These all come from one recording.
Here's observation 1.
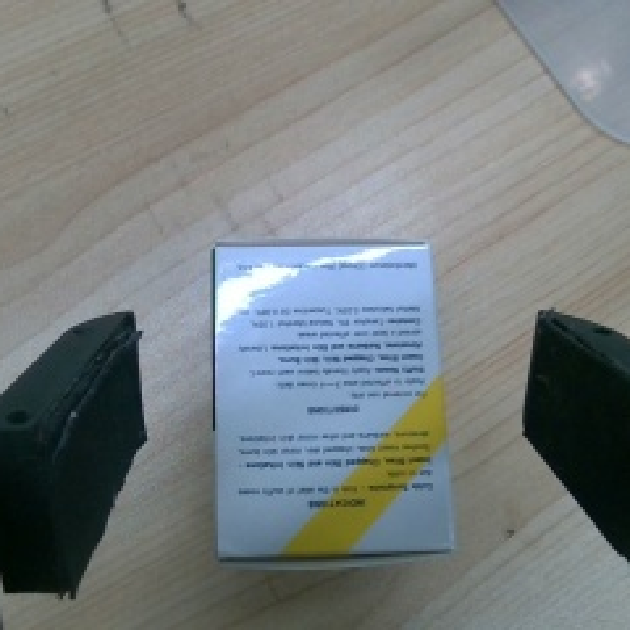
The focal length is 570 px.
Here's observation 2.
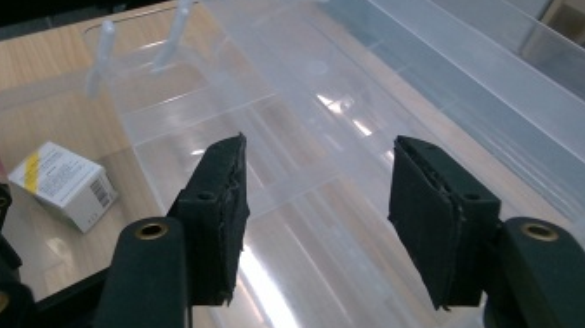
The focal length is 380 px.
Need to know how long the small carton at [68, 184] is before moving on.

7.7 centimeters

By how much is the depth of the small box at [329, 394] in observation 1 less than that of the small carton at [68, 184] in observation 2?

18.5 centimeters

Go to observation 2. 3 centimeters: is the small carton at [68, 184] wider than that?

yes

